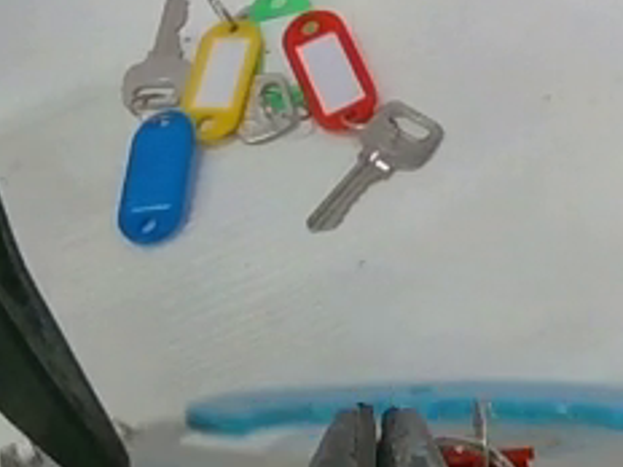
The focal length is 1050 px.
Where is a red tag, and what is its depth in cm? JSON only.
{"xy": [320, 49], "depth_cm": 34.4}
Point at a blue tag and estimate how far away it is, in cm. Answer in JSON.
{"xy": [159, 183], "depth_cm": 32.7}
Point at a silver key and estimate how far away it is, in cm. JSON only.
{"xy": [398, 143], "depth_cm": 32.8}
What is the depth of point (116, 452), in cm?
17.0
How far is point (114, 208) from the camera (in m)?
0.333
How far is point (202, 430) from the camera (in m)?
0.290
